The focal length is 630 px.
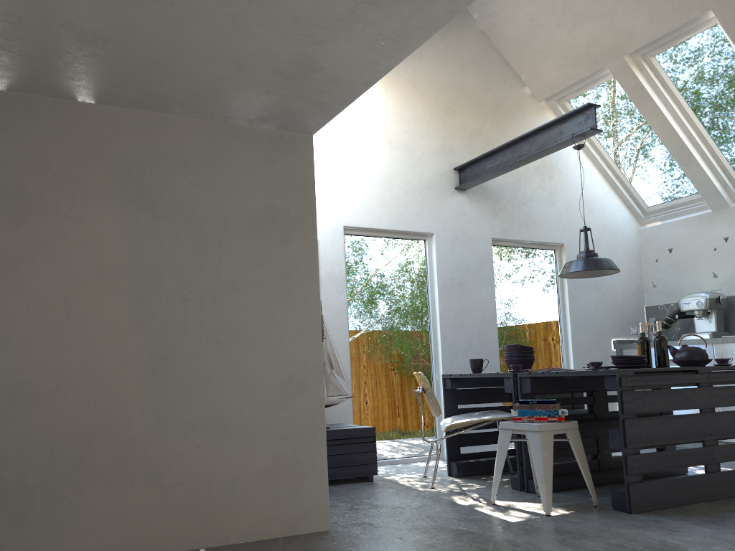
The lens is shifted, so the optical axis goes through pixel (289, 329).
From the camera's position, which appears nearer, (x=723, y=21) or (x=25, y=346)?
(x=25, y=346)

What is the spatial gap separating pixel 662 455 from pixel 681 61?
4.01m

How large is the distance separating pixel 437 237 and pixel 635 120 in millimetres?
2474

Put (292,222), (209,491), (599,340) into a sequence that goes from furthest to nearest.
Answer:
(599,340), (292,222), (209,491)

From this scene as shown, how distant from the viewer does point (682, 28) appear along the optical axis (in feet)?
17.5

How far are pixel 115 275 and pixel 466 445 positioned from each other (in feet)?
10.5

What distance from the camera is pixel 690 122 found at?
19.6 feet

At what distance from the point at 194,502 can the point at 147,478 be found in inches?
10.2

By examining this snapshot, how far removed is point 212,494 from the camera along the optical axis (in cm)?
305

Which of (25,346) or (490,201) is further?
(490,201)

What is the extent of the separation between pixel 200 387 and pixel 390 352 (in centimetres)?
300

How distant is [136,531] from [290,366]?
1.10 m

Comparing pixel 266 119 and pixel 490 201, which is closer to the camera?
pixel 266 119

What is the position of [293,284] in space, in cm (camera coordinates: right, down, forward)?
(2, -24, 332)

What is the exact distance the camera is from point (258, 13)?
2.28 meters

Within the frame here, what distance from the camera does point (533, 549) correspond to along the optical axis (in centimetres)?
283

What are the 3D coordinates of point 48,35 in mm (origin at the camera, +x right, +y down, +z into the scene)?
(-905, -1114, 2382)

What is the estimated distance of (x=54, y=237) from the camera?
112 inches

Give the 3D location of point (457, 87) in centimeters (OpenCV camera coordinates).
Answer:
(169, -239, 622)

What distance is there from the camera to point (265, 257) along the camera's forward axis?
3269 millimetres

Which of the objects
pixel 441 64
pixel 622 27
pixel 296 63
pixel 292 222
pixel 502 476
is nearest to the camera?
pixel 296 63

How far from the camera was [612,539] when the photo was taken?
296cm

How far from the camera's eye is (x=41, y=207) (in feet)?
9.33
